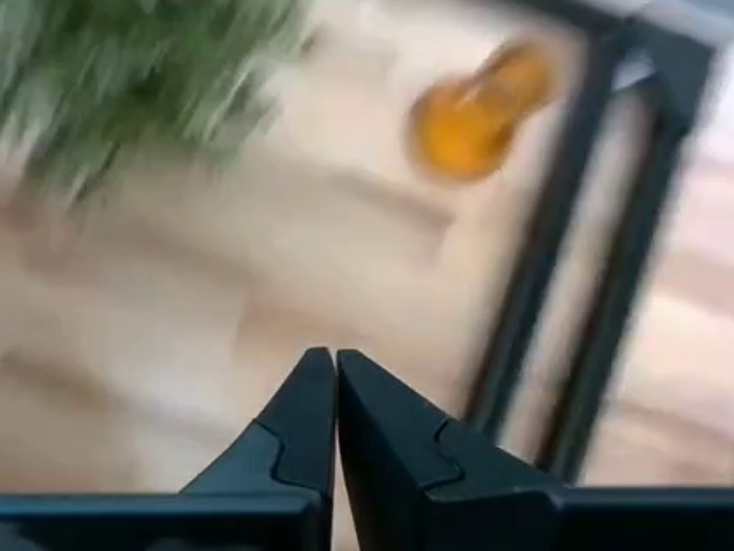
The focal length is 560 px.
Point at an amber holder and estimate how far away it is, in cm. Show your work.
Pixel: (480, 109)
Edges: (465, 77), (507, 152)
Size in the image = √((507 - 465)² + (152 - 77)²) = 86 px
Physical size ≈ 5.5 cm
Distance = focal length × physical size / size in the image = 560 × 5.5 / 86 = 35.8 cm
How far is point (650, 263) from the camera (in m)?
0.356
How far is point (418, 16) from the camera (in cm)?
36.3
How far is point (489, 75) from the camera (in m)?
0.343
